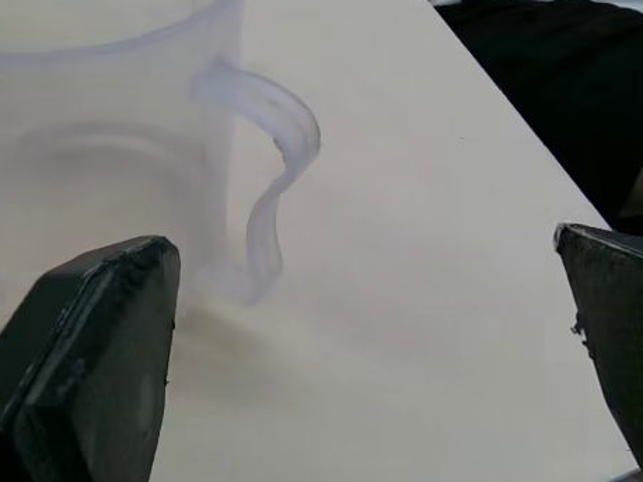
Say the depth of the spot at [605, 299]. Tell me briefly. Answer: 3.3 in.
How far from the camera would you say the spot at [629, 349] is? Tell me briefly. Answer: 3.1 in.
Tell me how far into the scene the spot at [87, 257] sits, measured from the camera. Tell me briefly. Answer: Close to 3.1 in.
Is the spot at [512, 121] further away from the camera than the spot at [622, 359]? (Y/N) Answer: Y.
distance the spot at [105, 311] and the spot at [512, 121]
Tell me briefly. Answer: Approximately 9.9 in.
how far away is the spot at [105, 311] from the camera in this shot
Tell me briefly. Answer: Around 2.7 in.
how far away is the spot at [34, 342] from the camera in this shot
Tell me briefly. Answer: 2.3 in, roughly.
